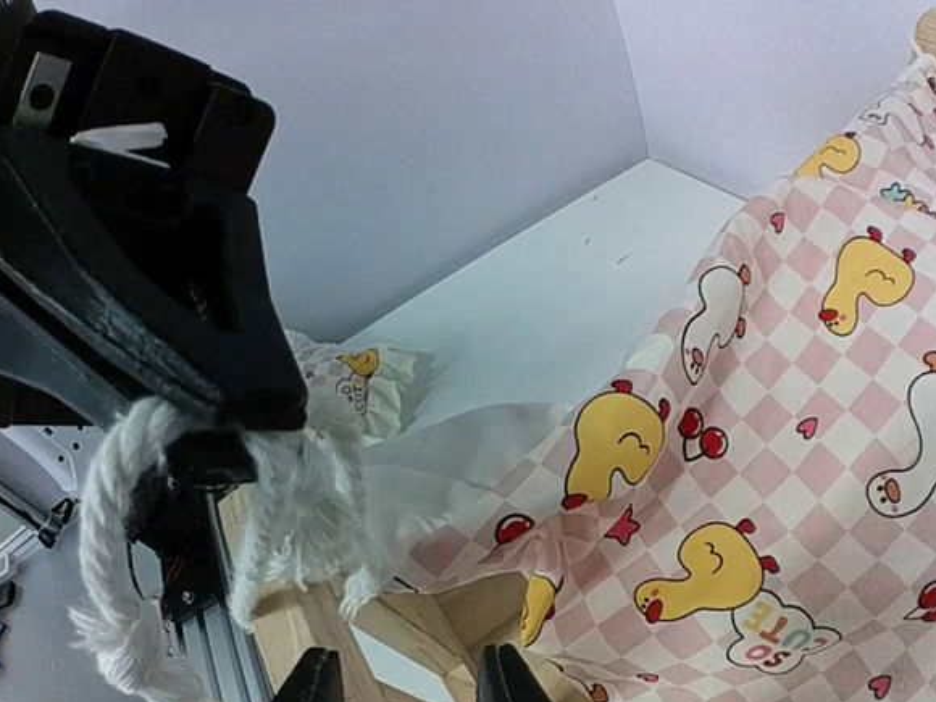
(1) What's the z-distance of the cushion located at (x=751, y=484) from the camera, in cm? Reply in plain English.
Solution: Somewhere near 19.4 cm.
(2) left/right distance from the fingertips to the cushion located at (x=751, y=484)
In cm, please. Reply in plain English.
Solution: It's 13.8 cm to the right.
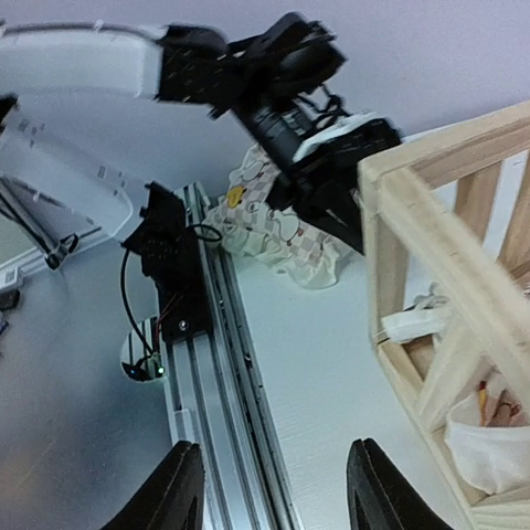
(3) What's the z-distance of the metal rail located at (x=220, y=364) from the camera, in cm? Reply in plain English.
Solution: Somewhere near 45.4 cm.
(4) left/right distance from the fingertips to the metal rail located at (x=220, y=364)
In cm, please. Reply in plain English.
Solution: It's 6.8 cm to the left.
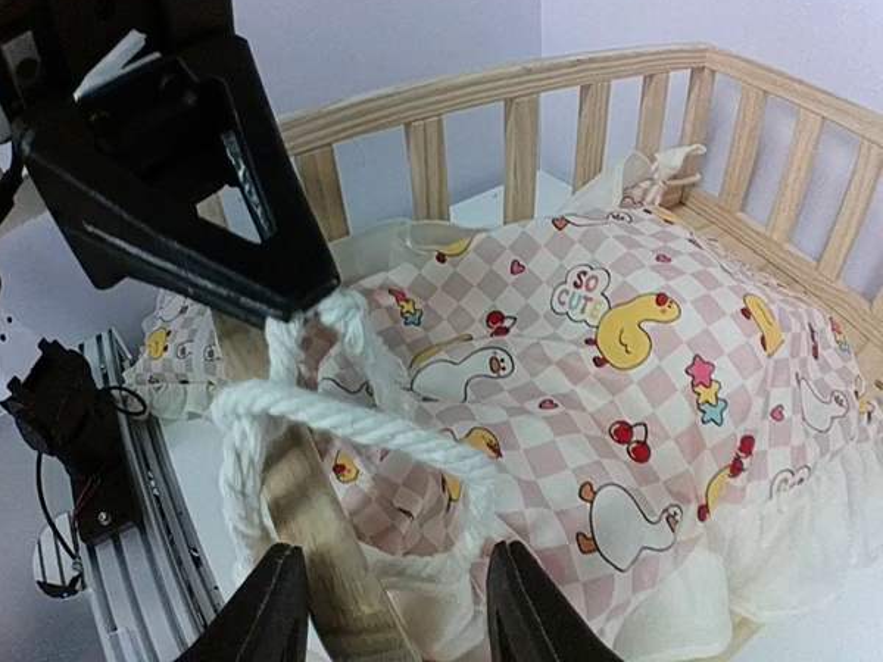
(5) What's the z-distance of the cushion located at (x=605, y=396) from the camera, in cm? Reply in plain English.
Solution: Somewhere near 23.5 cm.
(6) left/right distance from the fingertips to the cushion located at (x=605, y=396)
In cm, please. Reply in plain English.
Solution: It's 10.3 cm to the right.
